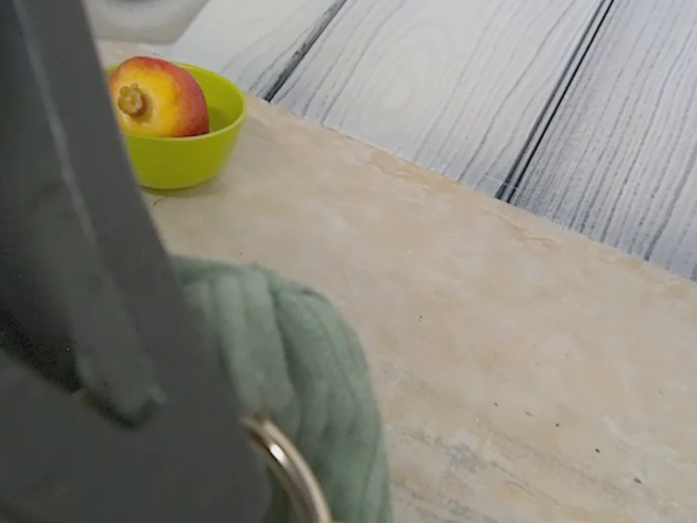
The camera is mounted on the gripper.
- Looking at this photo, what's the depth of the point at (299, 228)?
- I'd say 0.454 m.
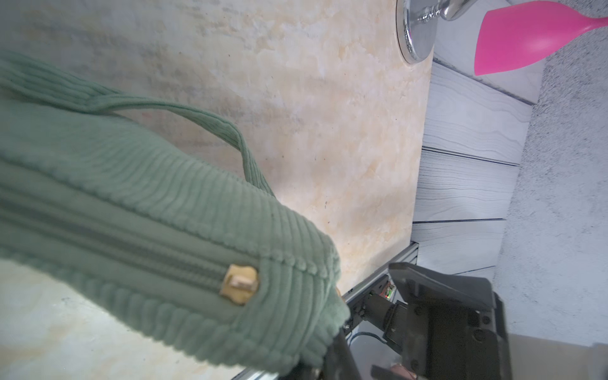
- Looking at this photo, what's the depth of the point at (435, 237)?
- I'd say 0.660 m.
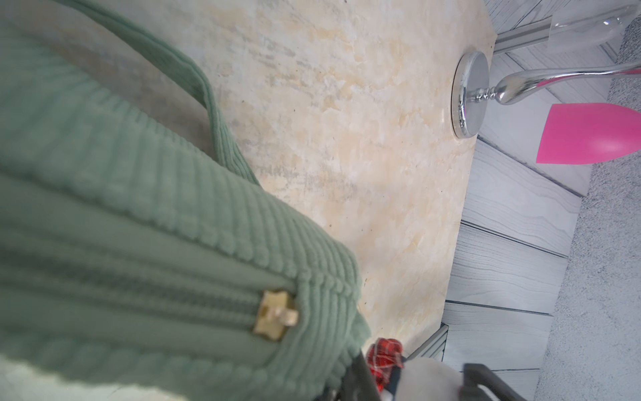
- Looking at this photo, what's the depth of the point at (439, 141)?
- I'd say 0.418 m.
